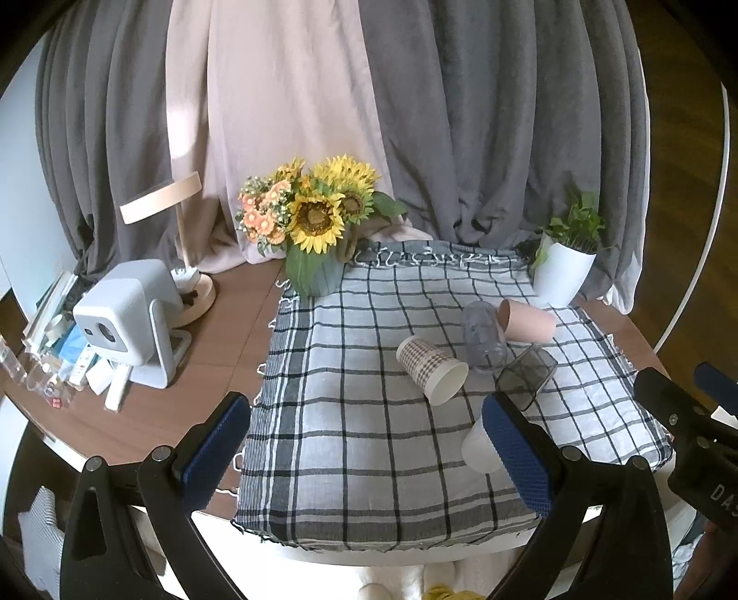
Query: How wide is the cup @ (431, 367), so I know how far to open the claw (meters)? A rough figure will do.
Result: Approx. 0.06 meters
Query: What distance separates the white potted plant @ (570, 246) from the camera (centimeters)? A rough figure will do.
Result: Approx. 47 centimeters
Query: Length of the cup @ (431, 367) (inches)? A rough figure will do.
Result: Approx. 4 inches
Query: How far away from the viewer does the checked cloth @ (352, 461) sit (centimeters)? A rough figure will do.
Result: Approx. 32 centimeters
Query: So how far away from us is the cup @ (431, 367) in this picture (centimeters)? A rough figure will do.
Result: Approx. 36 centimeters
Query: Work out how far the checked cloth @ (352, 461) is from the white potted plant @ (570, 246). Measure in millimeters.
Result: Approx. 571 millimeters
